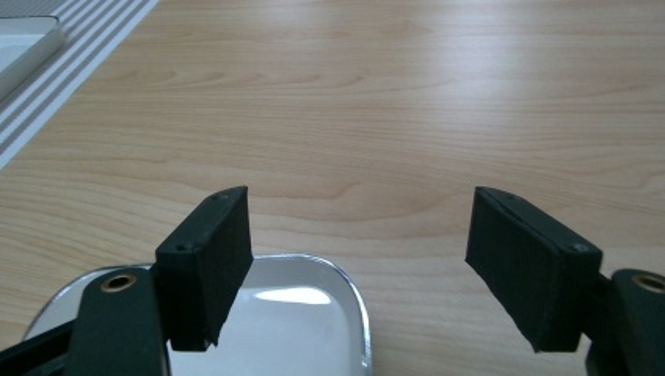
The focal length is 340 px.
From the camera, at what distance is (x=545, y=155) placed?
191mm

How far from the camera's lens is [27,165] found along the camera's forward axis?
25.8 cm

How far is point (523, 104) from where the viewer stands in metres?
0.216

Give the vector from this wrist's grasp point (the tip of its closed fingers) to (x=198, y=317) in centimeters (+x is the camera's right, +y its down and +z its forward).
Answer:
(-3.6, 2.0, -4.2)

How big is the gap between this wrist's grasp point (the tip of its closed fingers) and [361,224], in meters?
0.074

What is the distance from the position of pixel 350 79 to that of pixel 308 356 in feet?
0.629

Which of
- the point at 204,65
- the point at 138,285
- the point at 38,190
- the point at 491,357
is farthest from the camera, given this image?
the point at 204,65

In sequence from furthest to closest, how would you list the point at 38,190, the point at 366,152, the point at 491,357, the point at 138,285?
the point at 38,190, the point at 366,152, the point at 491,357, the point at 138,285

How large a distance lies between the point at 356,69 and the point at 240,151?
10.9 centimetres

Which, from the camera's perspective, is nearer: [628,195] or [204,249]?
[204,249]

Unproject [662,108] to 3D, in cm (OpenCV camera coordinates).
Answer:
(19.2, -4.6, 19.7)

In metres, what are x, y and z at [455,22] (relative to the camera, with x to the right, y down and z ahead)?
(0.101, -0.135, 0.278)

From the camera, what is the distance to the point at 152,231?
0.668ft

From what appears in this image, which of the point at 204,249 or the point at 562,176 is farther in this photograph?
the point at 562,176

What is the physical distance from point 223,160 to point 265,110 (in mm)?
51

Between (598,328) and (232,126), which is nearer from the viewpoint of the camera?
(598,328)

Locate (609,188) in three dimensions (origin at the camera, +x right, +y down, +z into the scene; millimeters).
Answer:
(143, 1, 174)

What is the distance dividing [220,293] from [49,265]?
0.622ft

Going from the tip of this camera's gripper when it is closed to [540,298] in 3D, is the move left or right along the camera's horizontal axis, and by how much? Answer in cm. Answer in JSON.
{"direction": "right", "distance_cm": 3.6}

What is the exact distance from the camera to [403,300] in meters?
0.158

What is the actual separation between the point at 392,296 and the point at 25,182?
27.3cm

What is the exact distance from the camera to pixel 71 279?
19.3 cm

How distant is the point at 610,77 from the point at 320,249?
21.5 cm

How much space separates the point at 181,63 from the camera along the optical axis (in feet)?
1.008

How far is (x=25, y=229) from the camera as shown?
0.221 meters

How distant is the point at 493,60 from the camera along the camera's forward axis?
244 millimetres

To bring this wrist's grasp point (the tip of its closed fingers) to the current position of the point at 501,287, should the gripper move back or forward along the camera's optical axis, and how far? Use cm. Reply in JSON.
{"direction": "back", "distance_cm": 2.6}
